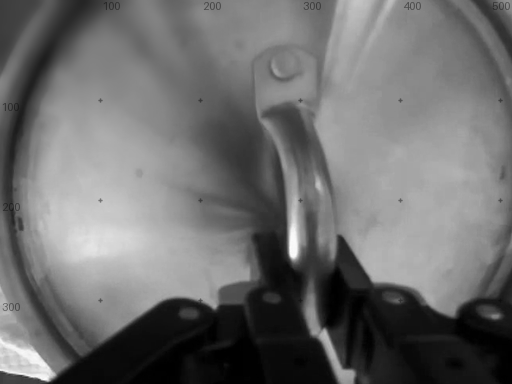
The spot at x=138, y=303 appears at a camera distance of 0.201 m.
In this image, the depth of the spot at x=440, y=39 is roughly 0.197 m.
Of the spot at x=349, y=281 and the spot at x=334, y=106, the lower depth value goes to the spot at x=349, y=281.
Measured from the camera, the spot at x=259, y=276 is 0.147 m away.
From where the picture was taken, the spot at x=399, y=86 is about 0.196 m away.
